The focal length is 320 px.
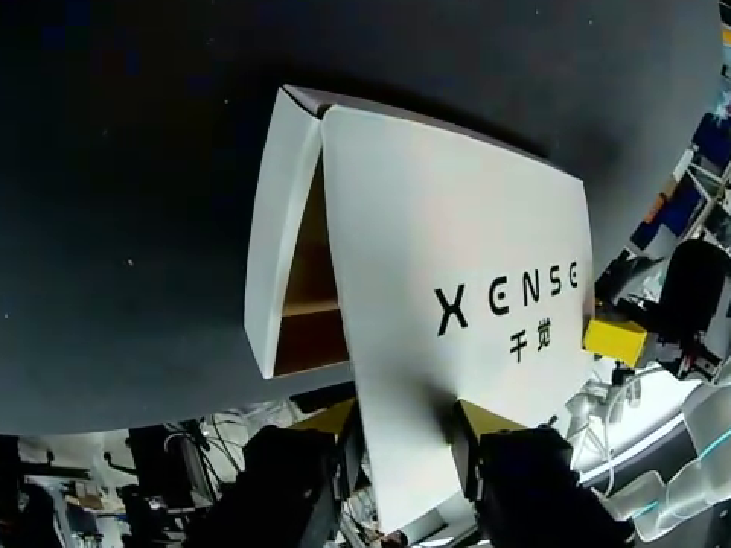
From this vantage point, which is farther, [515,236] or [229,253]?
[229,253]

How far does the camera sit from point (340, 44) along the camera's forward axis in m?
0.106

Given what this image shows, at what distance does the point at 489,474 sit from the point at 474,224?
0.085 m

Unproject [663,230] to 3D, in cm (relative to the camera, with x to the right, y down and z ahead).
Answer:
(368.8, -61.0, 272.4)

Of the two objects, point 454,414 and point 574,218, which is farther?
point 574,218

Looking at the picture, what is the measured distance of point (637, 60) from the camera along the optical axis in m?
0.157

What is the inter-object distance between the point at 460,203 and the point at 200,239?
118 millimetres

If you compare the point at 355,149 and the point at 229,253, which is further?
the point at 229,253

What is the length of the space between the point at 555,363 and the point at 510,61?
17.8cm

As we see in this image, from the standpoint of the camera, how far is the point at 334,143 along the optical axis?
0.083m

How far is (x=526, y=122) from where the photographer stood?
0.173 metres

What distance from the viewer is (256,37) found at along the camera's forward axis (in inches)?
3.56

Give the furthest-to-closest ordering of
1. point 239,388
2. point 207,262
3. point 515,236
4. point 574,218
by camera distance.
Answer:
point 239,388
point 574,218
point 207,262
point 515,236

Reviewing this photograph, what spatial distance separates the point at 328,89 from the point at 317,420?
126mm

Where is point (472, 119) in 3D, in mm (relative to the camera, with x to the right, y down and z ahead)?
(57, -87, 158)

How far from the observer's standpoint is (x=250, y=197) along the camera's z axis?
139mm

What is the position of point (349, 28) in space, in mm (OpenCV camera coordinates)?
(-10, -98, 101)

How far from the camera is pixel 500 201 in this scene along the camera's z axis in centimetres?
12.3

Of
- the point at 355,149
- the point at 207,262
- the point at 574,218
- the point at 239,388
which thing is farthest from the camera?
the point at 239,388

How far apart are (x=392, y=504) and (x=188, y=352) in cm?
15.9

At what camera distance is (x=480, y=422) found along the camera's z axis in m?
0.086

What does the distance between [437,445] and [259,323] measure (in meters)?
0.097

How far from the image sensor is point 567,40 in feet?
0.432
